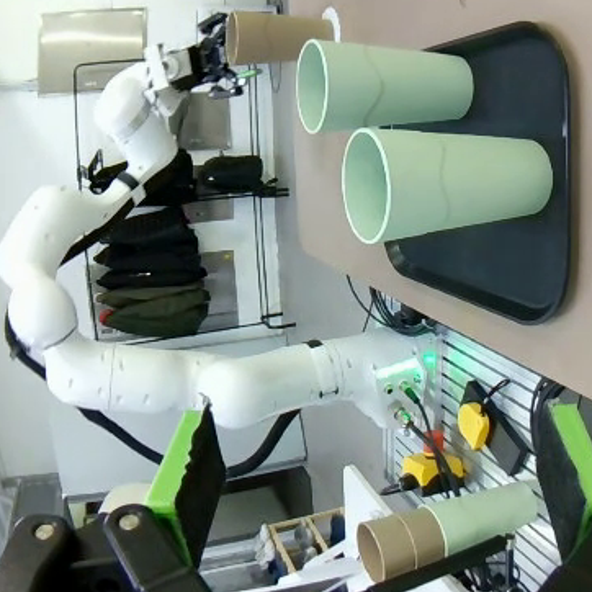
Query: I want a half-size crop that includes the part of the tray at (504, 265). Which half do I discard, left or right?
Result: left
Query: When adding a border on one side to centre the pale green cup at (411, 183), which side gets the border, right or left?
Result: right
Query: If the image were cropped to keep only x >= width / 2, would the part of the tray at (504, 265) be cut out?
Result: no
